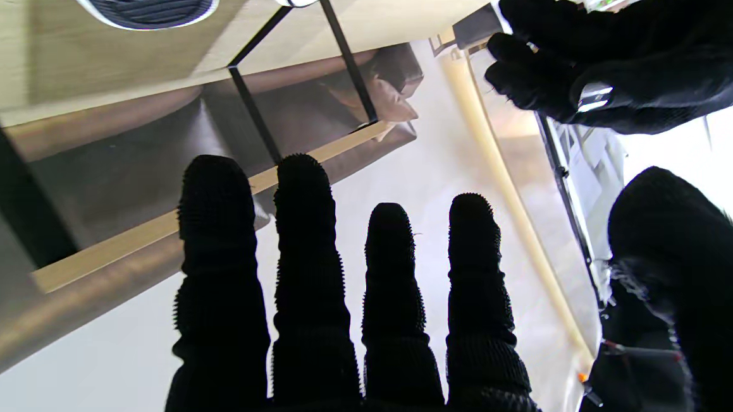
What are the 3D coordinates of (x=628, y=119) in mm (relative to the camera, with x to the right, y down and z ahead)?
(156, -52, 204)

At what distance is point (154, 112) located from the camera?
0.458 metres

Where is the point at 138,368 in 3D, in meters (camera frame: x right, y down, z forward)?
(-0.275, 0.196, 0.415)

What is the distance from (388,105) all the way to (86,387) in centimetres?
65.1

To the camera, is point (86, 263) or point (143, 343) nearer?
point (86, 263)

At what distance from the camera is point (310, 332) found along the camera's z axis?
3.54 inches

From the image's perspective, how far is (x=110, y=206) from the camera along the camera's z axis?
42.6cm

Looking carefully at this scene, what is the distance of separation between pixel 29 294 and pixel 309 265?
0.440 meters

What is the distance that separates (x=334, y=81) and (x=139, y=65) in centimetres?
35.4

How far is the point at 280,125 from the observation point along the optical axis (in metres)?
0.561

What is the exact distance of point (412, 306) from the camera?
0.406ft

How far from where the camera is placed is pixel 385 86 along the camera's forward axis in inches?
28.92

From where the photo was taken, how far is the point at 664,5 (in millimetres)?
197

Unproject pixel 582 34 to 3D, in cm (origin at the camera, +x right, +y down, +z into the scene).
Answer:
(13.9, -11.1, 22.1)

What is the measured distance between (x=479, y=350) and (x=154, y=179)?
0.481 m

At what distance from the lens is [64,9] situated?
0.230 m

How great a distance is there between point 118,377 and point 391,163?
539mm

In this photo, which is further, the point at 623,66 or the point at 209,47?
the point at 209,47

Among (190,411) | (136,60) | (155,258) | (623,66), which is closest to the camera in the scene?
(190,411)

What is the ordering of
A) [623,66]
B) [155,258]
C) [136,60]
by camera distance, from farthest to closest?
[155,258], [136,60], [623,66]

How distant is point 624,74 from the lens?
16.8cm

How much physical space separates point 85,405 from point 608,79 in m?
0.557

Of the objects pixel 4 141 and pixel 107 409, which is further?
pixel 107 409
